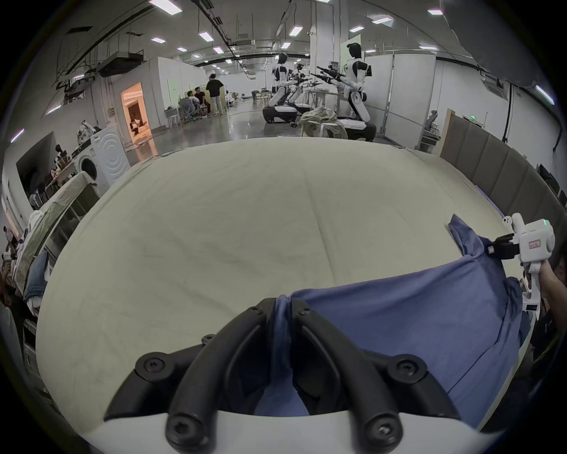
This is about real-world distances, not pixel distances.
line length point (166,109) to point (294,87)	482.9 cm
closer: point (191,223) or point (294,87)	point (191,223)
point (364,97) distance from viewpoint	178.1 cm
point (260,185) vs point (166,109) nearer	point (260,185)
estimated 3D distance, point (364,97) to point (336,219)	262.9 cm
